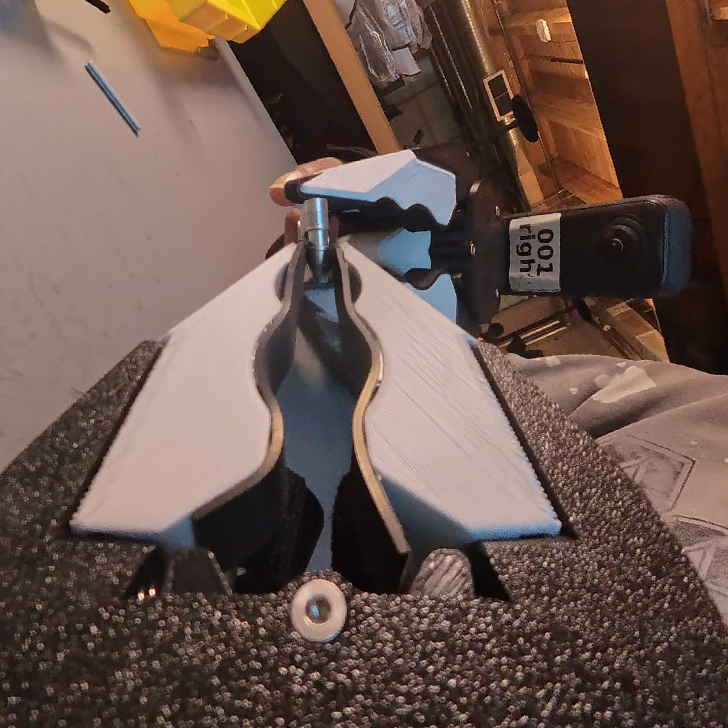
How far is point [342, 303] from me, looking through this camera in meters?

approximately 0.118 m

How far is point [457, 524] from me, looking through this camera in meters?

approximately 0.069 m

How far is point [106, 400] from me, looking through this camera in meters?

approximately 0.081 m

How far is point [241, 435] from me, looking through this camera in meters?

approximately 0.078 m

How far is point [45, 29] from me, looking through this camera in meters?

approximately 0.203 m

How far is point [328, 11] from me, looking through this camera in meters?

approximately 0.549 m

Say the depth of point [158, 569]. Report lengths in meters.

approximately 0.063 m

